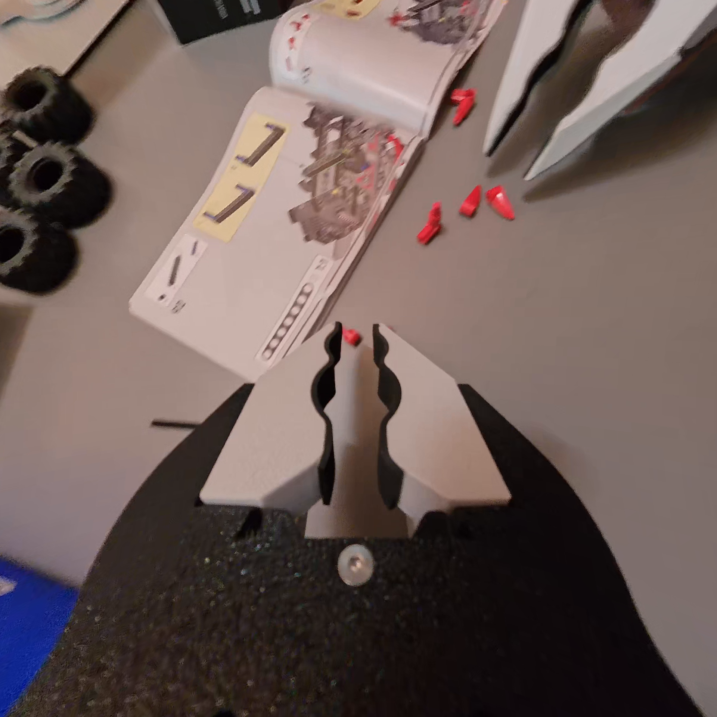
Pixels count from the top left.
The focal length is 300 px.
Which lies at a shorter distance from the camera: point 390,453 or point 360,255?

point 390,453

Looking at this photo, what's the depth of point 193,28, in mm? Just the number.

246

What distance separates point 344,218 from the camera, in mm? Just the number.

196

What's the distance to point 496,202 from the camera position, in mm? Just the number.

185

